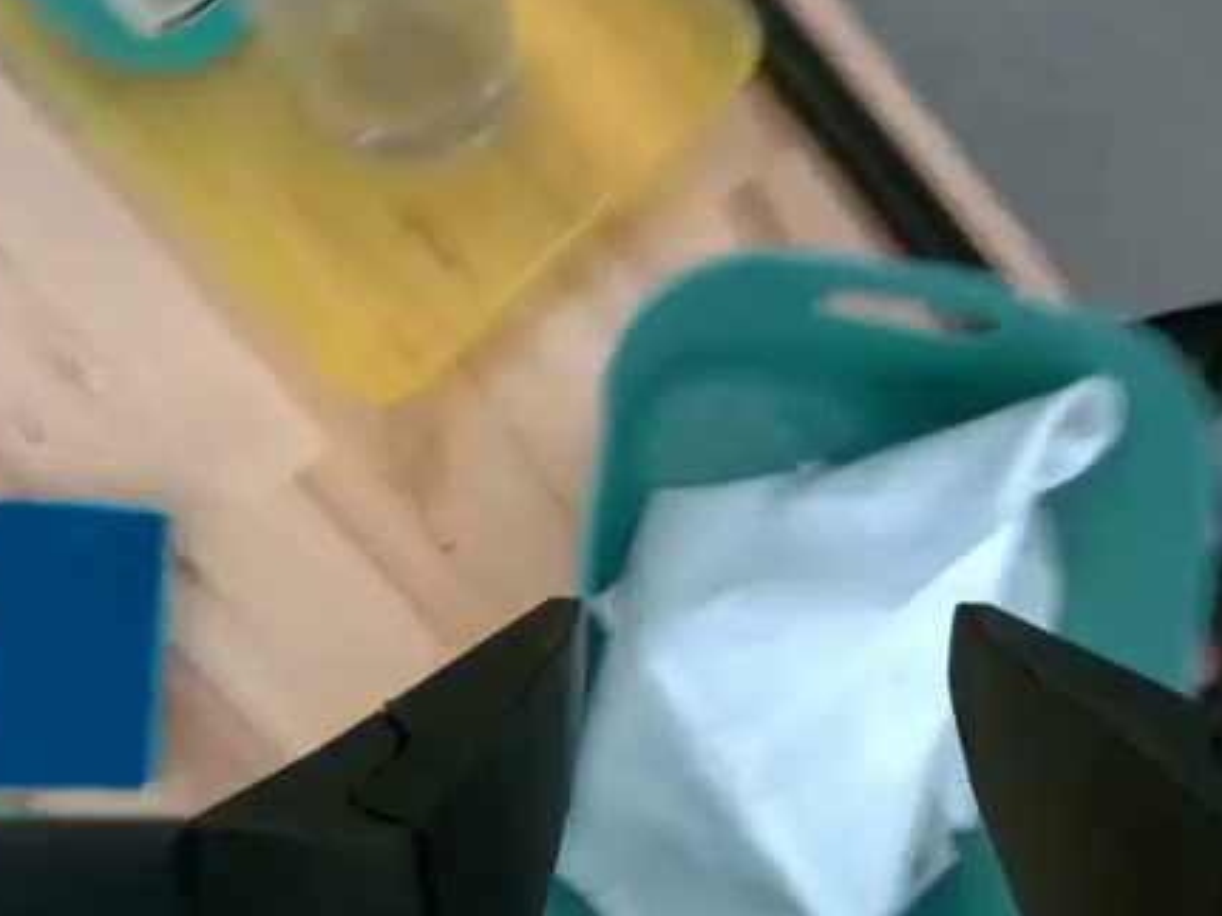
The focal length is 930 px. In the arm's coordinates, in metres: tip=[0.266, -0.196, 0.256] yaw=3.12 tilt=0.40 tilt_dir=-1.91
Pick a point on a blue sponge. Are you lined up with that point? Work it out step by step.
Blue sponge: at (69, 557)
Where the gripper would land: (640, 551)
Gap right in the picture ≈ -0.200 m
Gap up in the picture ≈ -0.005 m
Picture right, in the arm's axes = (cos(yaw), sin(yaw)) = (cos(3.12), sin(3.12)) = (-1.000, 0.022)
Picture up, in the arm's axes = (-sin(yaw), cos(yaw)) = (-0.022, -1.000)
Move = gap right × picture right + gap up × picture up = -0.200 × (-1.000, 0.022) + (-0.005) × (-0.022, -1.000) = (0.200, 0.001) m
New position = tip + move = (0.266, -0.196) + (0.200, 0.001) = (0.466, -0.195) m
Length of the move = √(0.200² + 0.001²) = 0.200 m
Lined up (within 0.02 m)? 0.200 ≥ 0.02, so no
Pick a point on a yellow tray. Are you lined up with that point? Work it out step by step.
Yellow tray: at (384, 259)
Where the gripper would land: (640, 551)
Gap right in the picture ≈ -0.094 m
Gap up in the picture ≈ 0.110 m
Picture right, in the arm's axes = (cos(yaw), sin(yaw)) = (cos(3.12), sin(3.12)) = (-1.000, 0.022)
Picture up, in the arm's axes = (-sin(yaw), cos(yaw)) = (-0.022, -1.000)
Move = gap right × picture right + gap up × picture up = -0.094 × (-1.000, 0.022) + 0.110 × (-0.022, -1.000) = (0.092, -0.112) m
New position = tip + move = (0.266, -0.196) + (0.092, -0.112) = (0.358, -0.308) m
Length of the move = √(0.092² + (-0.112)²) = 0.145 m
Lined up (within 0.02 m)? 0.145 ≥ 0.02, so no
